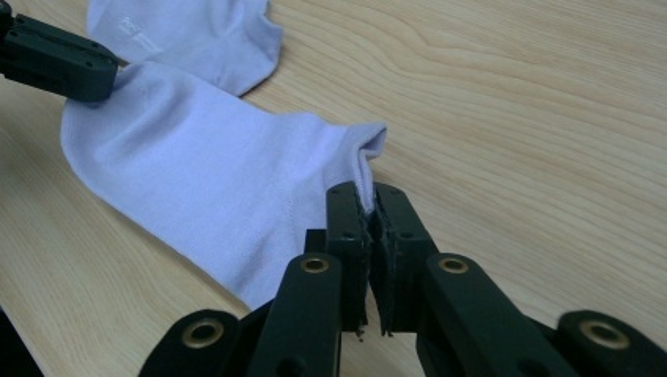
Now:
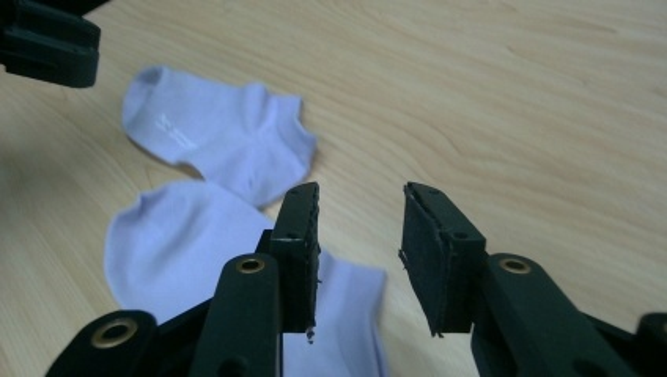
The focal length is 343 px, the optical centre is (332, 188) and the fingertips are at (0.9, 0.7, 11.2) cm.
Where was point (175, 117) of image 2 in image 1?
[140, 20]
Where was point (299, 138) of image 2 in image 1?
[266, 32]
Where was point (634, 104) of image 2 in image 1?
out of view
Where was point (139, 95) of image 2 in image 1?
[102, 3]
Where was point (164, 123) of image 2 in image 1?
[128, 26]
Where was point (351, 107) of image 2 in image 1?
[320, 6]
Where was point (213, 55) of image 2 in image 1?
out of view
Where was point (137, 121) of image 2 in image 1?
[101, 26]
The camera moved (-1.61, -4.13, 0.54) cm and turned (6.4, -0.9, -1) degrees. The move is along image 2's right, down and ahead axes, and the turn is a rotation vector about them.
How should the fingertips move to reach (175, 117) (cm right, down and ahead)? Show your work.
Same point in image 1: (140, 20)
Lens distortion: small
With the camera's turn undone = (140, 20) rotated by (-6.4, 0.9, 1) degrees = (158, 63)
Disparity in y = 63 - 117 = -54 px
Pixels from centre = 63 - 188 = -125 px
Depth = (focal length × move down - pixels from centre × move ahead) / disparity = (343 × (-4.13) - (-125) × 0.54) / (-54) = (-1416.59 - (-67.5)) / (-54) = -1349.09 / (-54) = 25.0 cm
Right of the camera ≈ -11.6 cm
Down from the camera ≈ -5.2 cm
Offset = (right, down, depth) - fingertips = (-11.6, -5.2, 25.0) - (0.9, 0.7, 11.2) = (-12.5, -5.9, 13.8) cm
Would the fingertips close on that exact spot? no
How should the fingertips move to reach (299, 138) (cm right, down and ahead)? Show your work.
Same point in image 1: (266, 32)
Lens distortion: small
With the camera's turn undone = (266, 32) rotated by (-6.4, 0.9, 1) degrees = (277, 76)
Disparity in y = 76 - 138 = -62 px
Pixels from centre = 76 - 188 = -112 px
Depth = (focal length × move down - pixels from centre × move ahead) / disparity = (343 × (-4.13) - (-112) × 0.54) / (-62) = (-1416.59 - (-60.48)) / (-62) = -1356.11 / (-62) = 21.9 cm
Right of the camera = (x - centre x) × depth / focal length = (299 - 332) × 21.9 / 343 = -2.1 cm
Down from the camera = (y - centre y) × depth / focal length = (138 - 188) × 21.9 / 343 = -3.2 cm
Offset = (right, down, depth) - fingertips = (-2.1, -3.2, 21.9) - (0.9, 0.7, 11.2) = (-3.0, -3.9, 10.7) cm
Would the fingertips close on that exact spot? no
